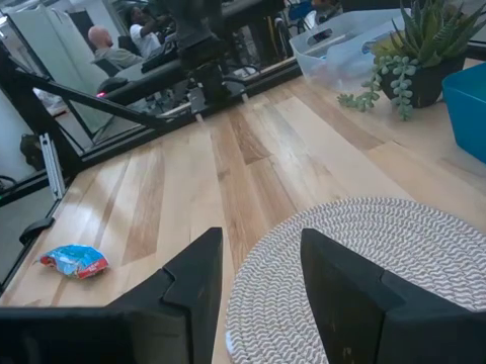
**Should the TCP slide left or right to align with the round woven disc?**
Relative to the gripper, the round woven disc is on the right.

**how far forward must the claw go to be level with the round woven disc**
The round woven disc lies ahead of the gripper tips, along the gripper axis, by 0.125 metres.

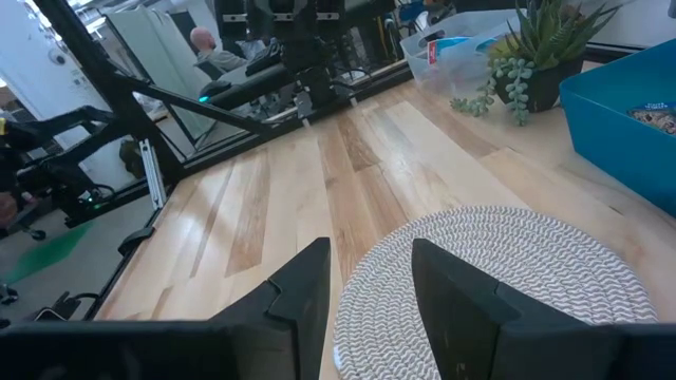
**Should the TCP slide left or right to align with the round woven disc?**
Relative to the gripper, the round woven disc is on the right.

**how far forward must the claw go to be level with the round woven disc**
The round woven disc lies ahead of the gripper tips, along the gripper axis, by 0.125 metres.

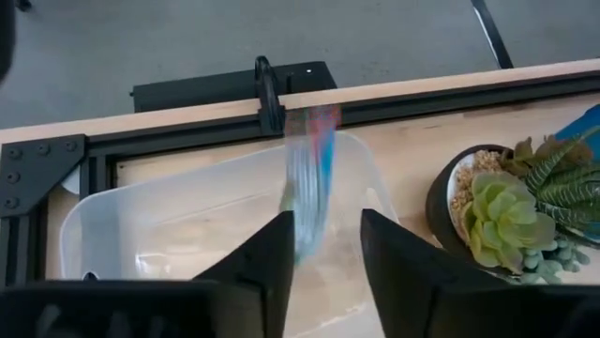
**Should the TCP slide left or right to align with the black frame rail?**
Relative to the gripper, the black frame rail is on the left.

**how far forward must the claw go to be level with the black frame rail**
The black frame rail lies ahead of the gripper tips, along the gripper axis, by 0.137 metres.

